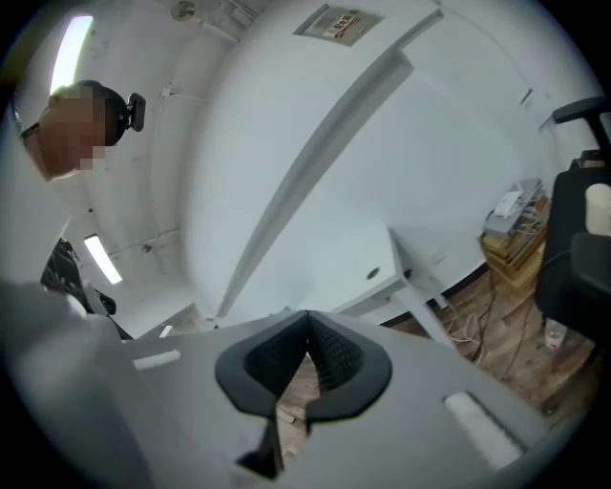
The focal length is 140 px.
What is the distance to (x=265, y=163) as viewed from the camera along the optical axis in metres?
0.967

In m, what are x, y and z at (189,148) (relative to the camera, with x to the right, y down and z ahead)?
(-1.589, -1.233, 1.400)

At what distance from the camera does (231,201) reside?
1271 mm

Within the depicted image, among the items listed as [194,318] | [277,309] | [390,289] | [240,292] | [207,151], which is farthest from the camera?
[194,318]

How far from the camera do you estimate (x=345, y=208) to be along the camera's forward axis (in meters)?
0.949

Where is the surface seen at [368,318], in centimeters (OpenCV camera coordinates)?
(53.7, 70.2, 114.6)

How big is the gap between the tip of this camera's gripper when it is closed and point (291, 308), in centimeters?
166.6

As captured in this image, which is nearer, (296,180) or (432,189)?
(432,189)

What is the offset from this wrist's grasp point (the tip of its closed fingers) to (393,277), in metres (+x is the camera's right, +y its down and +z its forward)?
(0.262, 0.057, 0.278)

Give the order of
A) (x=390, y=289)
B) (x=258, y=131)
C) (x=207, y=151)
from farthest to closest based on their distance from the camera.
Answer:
(x=207, y=151), (x=258, y=131), (x=390, y=289)

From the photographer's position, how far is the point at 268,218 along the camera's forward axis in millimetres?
1228

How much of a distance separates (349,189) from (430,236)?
1.965 feet

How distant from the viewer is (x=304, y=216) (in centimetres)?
111.3

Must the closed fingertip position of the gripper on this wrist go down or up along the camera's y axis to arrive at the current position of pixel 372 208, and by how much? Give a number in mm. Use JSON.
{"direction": "up", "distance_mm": 257}

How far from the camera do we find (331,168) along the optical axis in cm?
89.4

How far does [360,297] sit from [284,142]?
0.994 m

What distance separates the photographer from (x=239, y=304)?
2202 mm

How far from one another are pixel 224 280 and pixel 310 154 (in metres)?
1.919

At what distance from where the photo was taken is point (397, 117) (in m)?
0.611

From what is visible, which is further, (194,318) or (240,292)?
(194,318)

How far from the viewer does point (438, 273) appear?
771mm

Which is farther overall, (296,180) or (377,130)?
(296,180)

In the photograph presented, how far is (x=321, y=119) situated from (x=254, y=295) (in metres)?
2.055

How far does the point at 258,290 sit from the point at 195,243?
134.8cm

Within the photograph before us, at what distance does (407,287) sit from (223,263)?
1917 millimetres

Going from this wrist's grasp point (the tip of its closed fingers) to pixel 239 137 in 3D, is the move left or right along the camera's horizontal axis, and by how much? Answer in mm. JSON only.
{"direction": "left", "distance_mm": 582}

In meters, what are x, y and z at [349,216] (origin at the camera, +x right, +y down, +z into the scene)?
(0.284, -0.165, 0.951)
